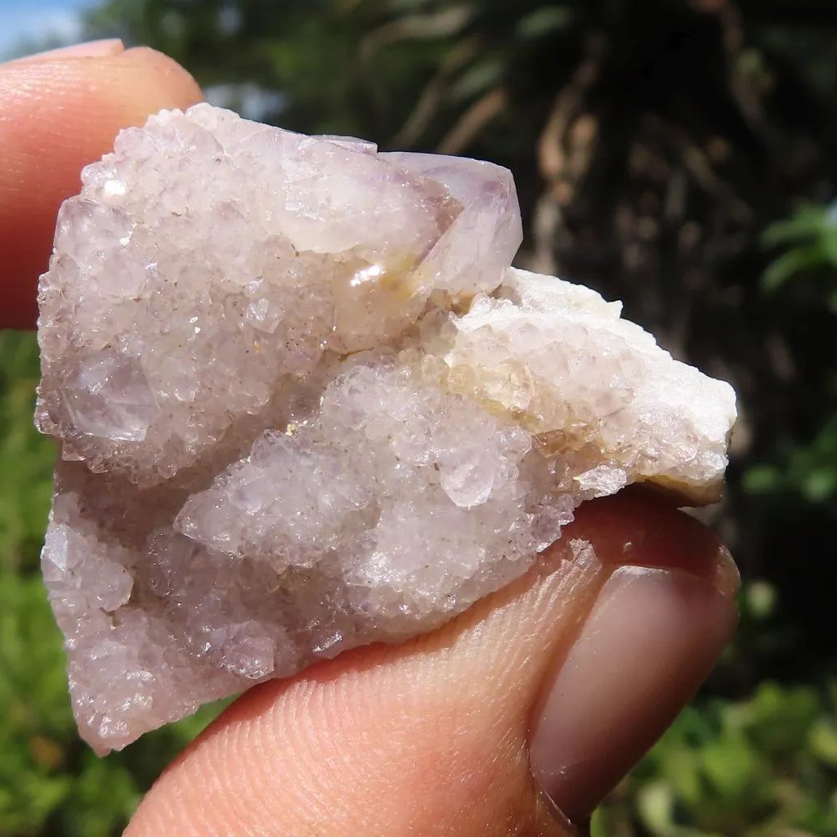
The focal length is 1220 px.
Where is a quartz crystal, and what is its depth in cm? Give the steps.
Location: (315, 406)
Opposite edges: (59, 473), (639, 328)
Apparent span = √((639 - 59)² + (473 - 328)²) = 598 px
Physical span ≈ 3.4 cm
Distance from the camera = focal length × physical span / apparent span = 1220 × 3.4 / 598 = 6.9 cm
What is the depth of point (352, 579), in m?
0.069
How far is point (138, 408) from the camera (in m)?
0.068
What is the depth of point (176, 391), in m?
0.068
